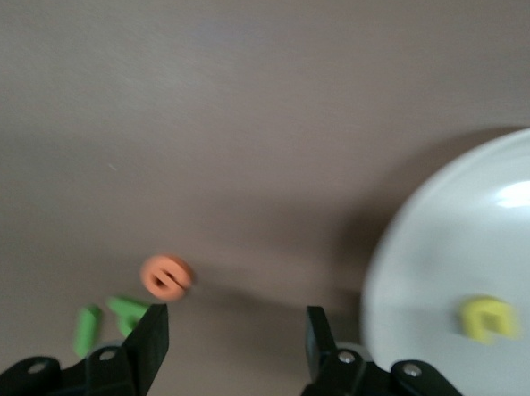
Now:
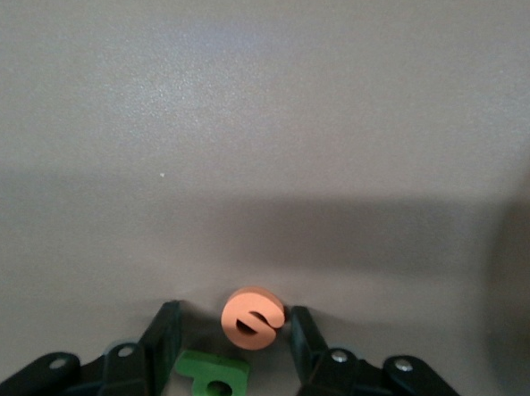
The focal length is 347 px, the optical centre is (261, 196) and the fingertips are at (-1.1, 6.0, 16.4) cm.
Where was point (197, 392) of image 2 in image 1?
[120, 324]
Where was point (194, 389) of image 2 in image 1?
[118, 321]
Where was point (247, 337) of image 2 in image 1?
[160, 289]
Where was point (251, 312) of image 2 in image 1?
[164, 272]
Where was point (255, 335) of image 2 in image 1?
[167, 289]
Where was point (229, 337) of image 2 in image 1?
[145, 285]
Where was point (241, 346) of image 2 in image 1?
[155, 294]
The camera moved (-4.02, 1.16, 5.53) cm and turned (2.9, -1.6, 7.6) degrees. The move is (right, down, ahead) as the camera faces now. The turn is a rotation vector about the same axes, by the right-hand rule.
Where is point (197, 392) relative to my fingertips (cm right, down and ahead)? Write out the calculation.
Match in image 1: (120, 324)
Lens distortion: small
Without the rotation = (120, 324) rotated by (-2.9, 1.6, -7.6) degrees = (148, 360)
Parallax in x = 148 - 197 = -49 px
Pixels from centre = 148 - 261 = -113 px
Depth = (focal length * move right - pixels from centre * move ahead) / parallax = (347 * (-4.02) - (-113) * 5.53) / (-49) = (-1394.94 - (-624.89)) / (-49) = -770.05 / (-49) = 15.7 cm
Right of the camera = (x - centre x) * depth / focal length = (197 - 261) * 15.7 / 347 = -2.9 cm
Down from the camera = (y - centre y) * depth / focal length = (392 - 196) * 15.7 / 347 = 8.9 cm
Offset = (right, down, depth) - fingertips = (-2.9, 8.9, 15.7) - (-1.1, 6.0, 16.4) = (-1.8, 2.9, -0.7) cm
Between the fingers? no
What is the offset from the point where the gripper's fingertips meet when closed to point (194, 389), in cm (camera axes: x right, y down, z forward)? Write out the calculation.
Match in image 1: (118, 321)
Lens distortion: small
Without the rotation = (118, 321) rotated by (-2.9, 1.6, -7.6) degrees = (145, 357)
Parallax in x = 145 - 194 = -49 px
Pixels from centre = 145 - 261 = -116 px
Depth = (focal length * move right - pixels from centre * move ahead) / parallax = (347 * (-4.02) - (-116) * 5.53) / (-49) = (-1394.94 - (-641.48)) / (-49) = -753.46 / (-49) = 15.4 cm
Right of the camera = (x - centre x) * depth / focal length = (194 - 261) * 15.4 / 347 = -3.0 cm
Down from the camera = (y - centre y) * depth / focal length = (389 - 196) * 15.4 / 347 = 8.6 cm
Offset = (right, down, depth) - fingertips = (-3.0, 8.6, 15.4) - (-1.1, 6.0, 16.4) = (-1.9, 2.6, -1.0) cm
Between the fingers? no
